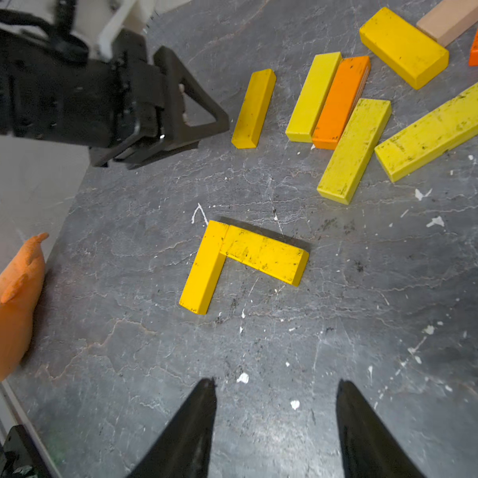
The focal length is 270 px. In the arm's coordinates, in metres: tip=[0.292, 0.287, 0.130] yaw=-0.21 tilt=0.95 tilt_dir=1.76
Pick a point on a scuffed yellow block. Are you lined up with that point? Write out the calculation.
Scuffed yellow block: at (368, 120)
Spot straight below the gripper: (359, 373)
Gap right in the image ≈ 0.031 m
Gap up in the image ≈ 0.194 m
Image right, in the arm's axes = (cos(yaw), sin(yaw)) = (cos(-0.21), sin(-0.21)) = (0.978, -0.208)
Image up, in the arm's axes = (-sin(yaw), cos(yaw)) = (0.208, 0.978)
Move = gap right * image right + gap up * image up = 0.031 * (0.978, -0.208) + 0.194 * (0.208, 0.978) = (0.071, 0.183) m
Target = tip + move = (0.292, 0.287) + (0.071, 0.183) = (0.363, 0.470) m
Distance to move = sqrt(0.071^2 + 0.183^2) = 0.196 m
Lined up (within 0.02 m)? 0.196 >= 0.02, so no
